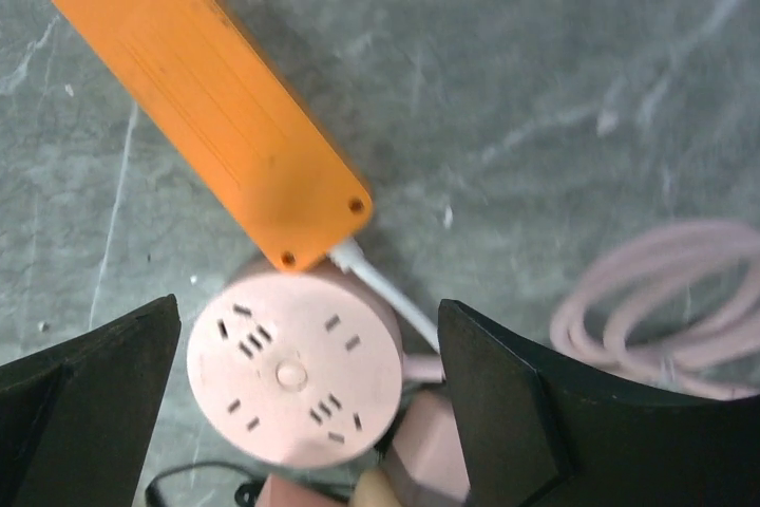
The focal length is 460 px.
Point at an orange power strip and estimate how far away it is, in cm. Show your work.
Location: (176, 47)
Opposite edges: (173, 142), (268, 63)
Apparent size = √((268 − 173)² + (142 − 63)²) = 124 px
Real size ≈ 4.9 cm
Distance from the camera = focal length × real size ÷ apparent size = 460 × 4.9 ÷ 124 = 18.2 cm
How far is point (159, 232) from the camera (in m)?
0.230
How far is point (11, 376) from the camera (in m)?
0.084
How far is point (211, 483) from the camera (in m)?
0.270
